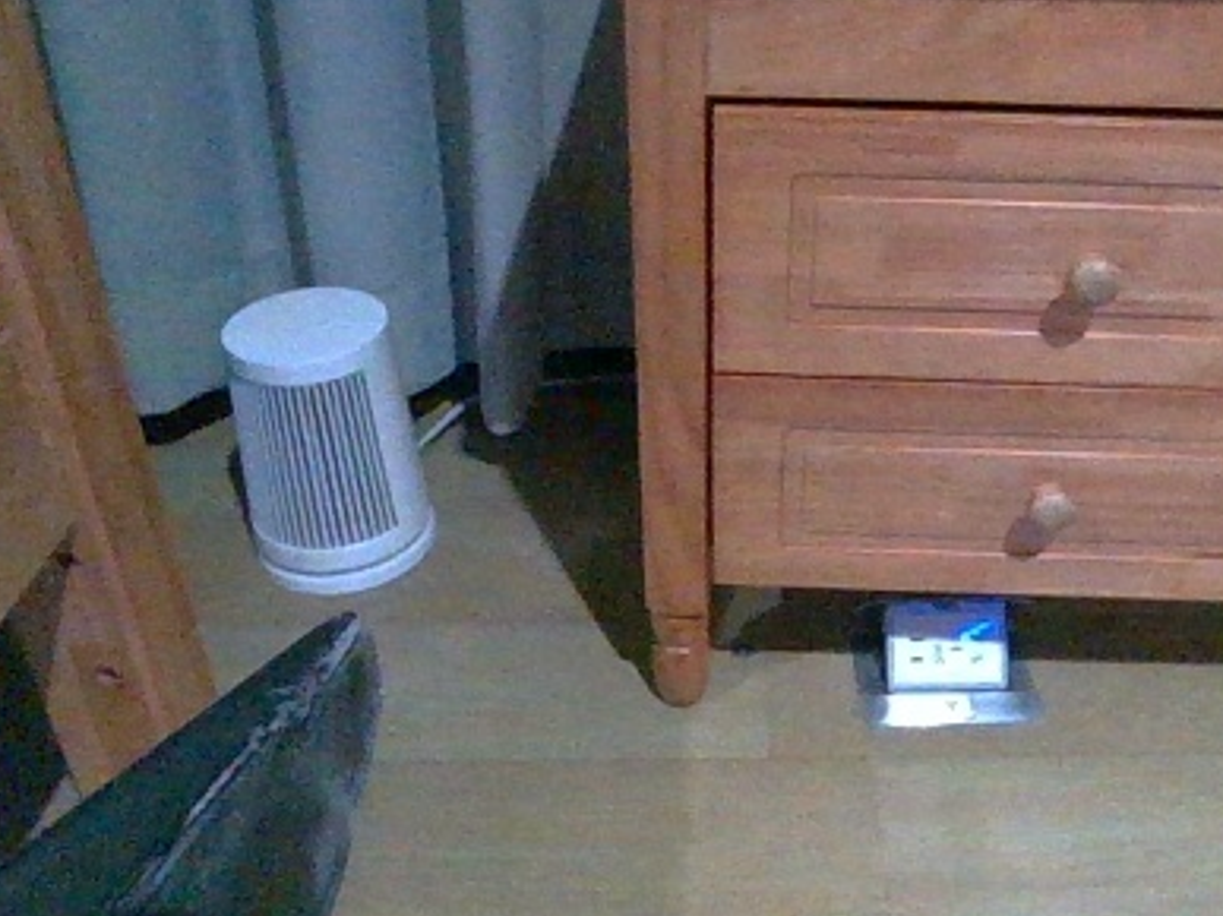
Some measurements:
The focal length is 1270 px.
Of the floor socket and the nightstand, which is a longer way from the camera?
The floor socket.
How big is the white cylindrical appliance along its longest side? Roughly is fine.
Looks like 9in.
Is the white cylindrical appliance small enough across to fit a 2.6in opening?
Nope.
